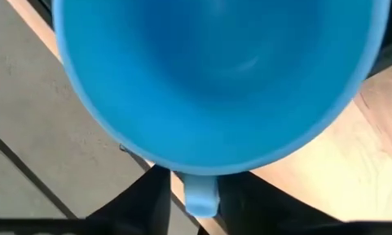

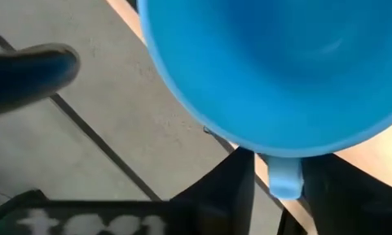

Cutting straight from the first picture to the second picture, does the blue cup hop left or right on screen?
Right

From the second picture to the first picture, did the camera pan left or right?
Right

